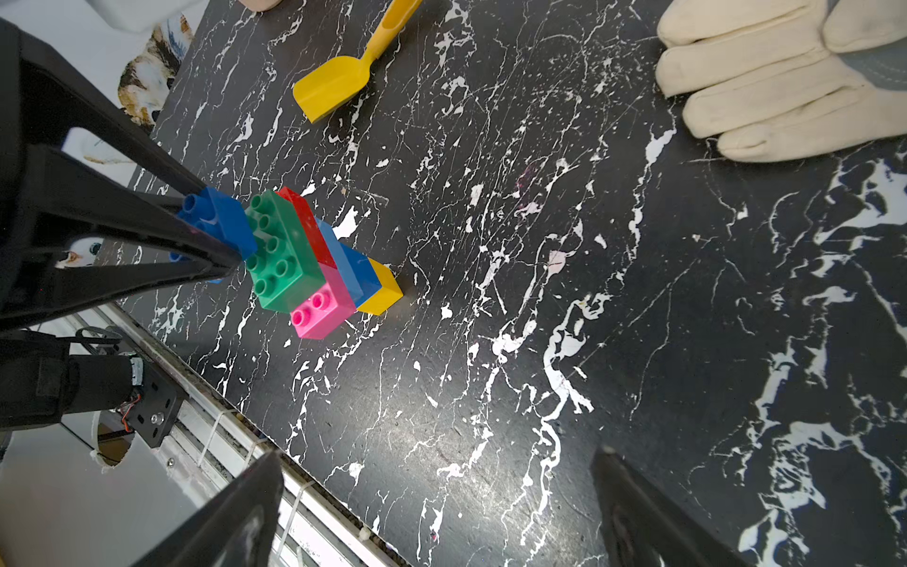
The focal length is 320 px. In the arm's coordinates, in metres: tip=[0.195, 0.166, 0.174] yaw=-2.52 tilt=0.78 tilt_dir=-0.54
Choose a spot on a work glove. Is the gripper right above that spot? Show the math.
Work glove: pixel (785, 101)
Spot straight below the gripper: (522, 409)
Gap right in the picture ≈ 0.181 m
Gap up in the picture ≈ 0.186 m
Picture right, in the arm's axes = (cos(yaw), sin(yaw)) = (cos(-2.52), sin(-2.52)) = (-0.813, -0.582)
Picture up, in the arm's axes = (-sin(yaw), cos(yaw)) = (0.582, -0.813)
Move = gap right × picture right + gap up × picture up = 0.181 × (-0.813, -0.582) + 0.186 × (0.582, -0.813) = (-0.039, -0.257) m
Goal = tip + move = (0.195, 0.166) + (-0.039, -0.257) = (0.156, -0.091) m
Distance to move = √((-0.039)² + (-0.257)²) = 0.260 m
Lined up (within 0.02 m)? 0.260 ≥ 0.02, so no
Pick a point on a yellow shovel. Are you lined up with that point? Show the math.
Yellow shovel: pixel (338, 79)
Spot straight below the gripper: (522, 409)
Gap right in the picture ≈ -0.181 m
Gap up in the picture ≈ 0.324 m
Picture right, in the arm's axes = (cos(yaw), sin(yaw)) = (cos(-2.52), sin(-2.52)) = (-0.813, -0.582)
Picture up, in the arm's axes = (-sin(yaw), cos(yaw)) = (0.582, -0.813)
Move = gap right × picture right + gap up × picture up = -0.181 × (-0.813, -0.582) + 0.324 × (0.582, -0.813) = (0.336, -0.158) m
Goal = tip + move = (0.195, 0.166) + (0.336, -0.158) = (0.531, 0.008) m
Distance to move = √(0.336² + (-0.158)²) = 0.371 m
Lined up (within 0.02 m)? 0.371 ≥ 0.02, so no
